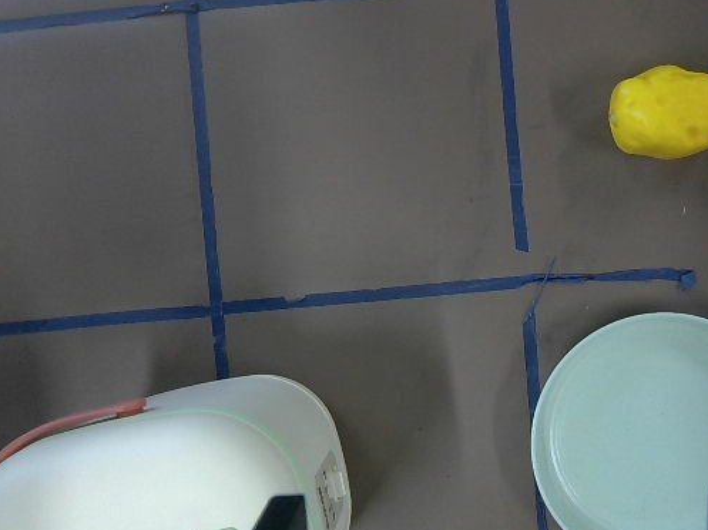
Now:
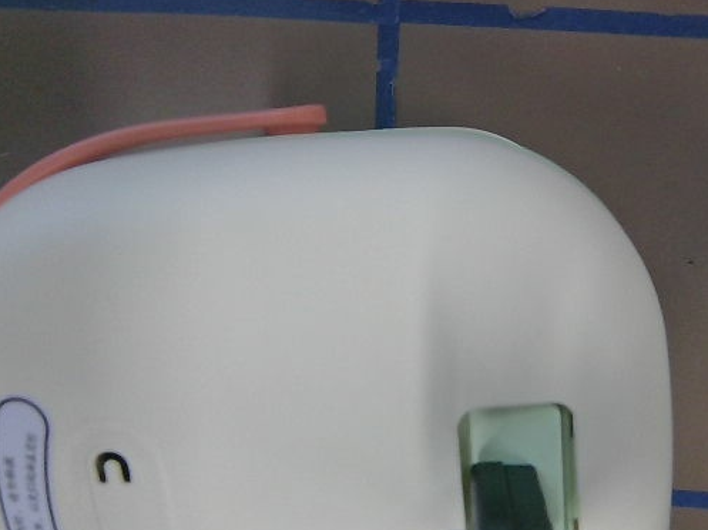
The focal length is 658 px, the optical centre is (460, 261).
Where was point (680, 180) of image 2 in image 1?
[402, 380]
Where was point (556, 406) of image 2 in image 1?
[231, 529]
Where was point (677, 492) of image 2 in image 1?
out of view
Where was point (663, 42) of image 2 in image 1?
[375, 304]
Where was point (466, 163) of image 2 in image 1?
[189, 429]
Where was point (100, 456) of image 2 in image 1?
out of view
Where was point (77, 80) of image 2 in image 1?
[35, 372]
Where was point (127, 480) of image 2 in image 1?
out of view
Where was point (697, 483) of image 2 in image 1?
out of view
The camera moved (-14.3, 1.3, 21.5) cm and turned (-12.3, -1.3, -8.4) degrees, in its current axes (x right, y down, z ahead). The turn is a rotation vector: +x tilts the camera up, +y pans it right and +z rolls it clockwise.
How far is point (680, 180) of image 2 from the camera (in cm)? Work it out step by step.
In image 1: (402, 380)
Lens distortion: small
With the camera's turn undone = (402, 380) rotated by (12.3, 1.3, 8.4) degrees = (412, 229)
Parallax in x = 412 - 680 = -268 px
Pixels from centre = 412 - 460 = -48 px
Depth = (focal length * move right - pixels from centre * move ahead) / parallax = (658 * (-14.3) - (-48) * 21.5) / (-268) = (-9409.4 - (-1032)) / (-268) = -8377.4 / (-268) = 31.3 cm
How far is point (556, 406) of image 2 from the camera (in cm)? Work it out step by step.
In image 1: (231, 529)
Lens distortion: small
With the camera's turn undone = (231, 529) rotated by (12.3, 1.3, 8.4) degrees = (235, 342)
Parallax in x = 235 - 556 = -321 px
Pixels from centre = 235 - 460 = -225 px
Depth = (focal length * move right - pixels from centre * move ahead) / parallax = (658 * (-14.3) - (-225) * 21.5) / (-321) = (-9409.4 - (-4837.5)) / (-321) = -4571.9 / (-321) = 14.2 cm
